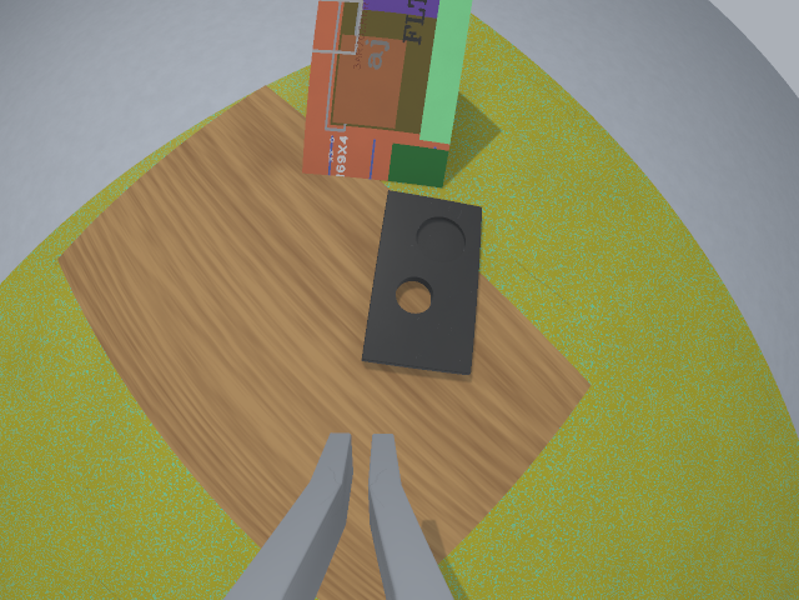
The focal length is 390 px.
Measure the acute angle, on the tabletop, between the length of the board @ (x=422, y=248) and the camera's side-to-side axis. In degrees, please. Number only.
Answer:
83
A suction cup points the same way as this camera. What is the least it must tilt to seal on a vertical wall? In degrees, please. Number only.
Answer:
73
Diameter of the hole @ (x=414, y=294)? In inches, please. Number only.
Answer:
0.9
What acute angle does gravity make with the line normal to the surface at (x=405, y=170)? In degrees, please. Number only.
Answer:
45
